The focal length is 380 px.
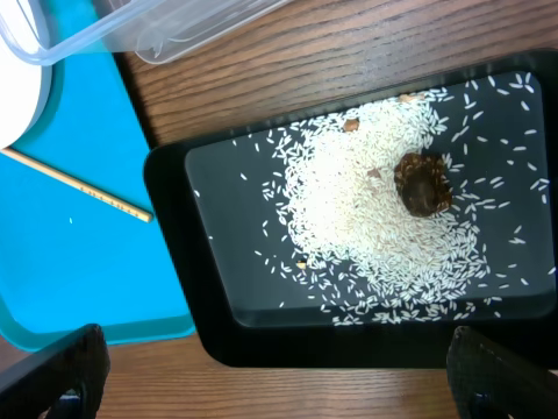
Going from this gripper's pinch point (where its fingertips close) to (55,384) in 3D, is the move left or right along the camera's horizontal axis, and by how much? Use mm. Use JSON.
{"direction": "left", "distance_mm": 43}

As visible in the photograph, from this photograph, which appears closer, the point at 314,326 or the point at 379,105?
the point at 379,105

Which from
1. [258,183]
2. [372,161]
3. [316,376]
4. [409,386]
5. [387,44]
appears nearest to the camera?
[387,44]

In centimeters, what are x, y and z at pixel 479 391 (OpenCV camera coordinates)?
(4.3, 3.9, 8.1)

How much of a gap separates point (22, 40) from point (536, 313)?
0.356m

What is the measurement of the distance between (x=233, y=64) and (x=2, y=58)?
8.44 inches

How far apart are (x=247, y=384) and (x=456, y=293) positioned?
0.711 ft

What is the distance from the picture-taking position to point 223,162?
0.294 metres

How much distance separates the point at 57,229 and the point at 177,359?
0.585 feet

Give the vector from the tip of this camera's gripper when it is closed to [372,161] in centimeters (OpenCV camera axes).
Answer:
(6.5, -6.7, 16.2)

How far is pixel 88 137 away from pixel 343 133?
0.222m

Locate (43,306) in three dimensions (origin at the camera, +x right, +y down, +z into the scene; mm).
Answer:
(-267, 110, 422)

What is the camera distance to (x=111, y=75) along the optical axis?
11.82 inches

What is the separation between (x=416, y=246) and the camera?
0.879 feet

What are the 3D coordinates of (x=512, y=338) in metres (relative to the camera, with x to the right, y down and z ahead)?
(0.159, 0.088, 0.257)

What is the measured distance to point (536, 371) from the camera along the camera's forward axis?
0.226 feet

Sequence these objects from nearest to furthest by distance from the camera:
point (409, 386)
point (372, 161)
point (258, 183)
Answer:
point (372, 161), point (258, 183), point (409, 386)

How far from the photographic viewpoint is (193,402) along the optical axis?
0.400 metres

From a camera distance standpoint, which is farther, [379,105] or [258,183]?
[258,183]

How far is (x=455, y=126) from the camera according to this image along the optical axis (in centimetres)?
23.6

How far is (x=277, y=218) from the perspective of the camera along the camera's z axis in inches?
11.61

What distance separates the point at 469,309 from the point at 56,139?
37.1 centimetres

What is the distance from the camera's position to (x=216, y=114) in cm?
28.6

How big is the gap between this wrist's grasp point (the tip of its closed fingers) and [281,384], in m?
0.291

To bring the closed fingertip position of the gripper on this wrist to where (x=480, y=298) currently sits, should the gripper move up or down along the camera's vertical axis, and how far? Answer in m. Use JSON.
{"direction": "down", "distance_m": 0.029}

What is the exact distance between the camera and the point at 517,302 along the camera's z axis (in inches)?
10.24

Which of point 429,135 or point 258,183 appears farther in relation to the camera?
point 258,183
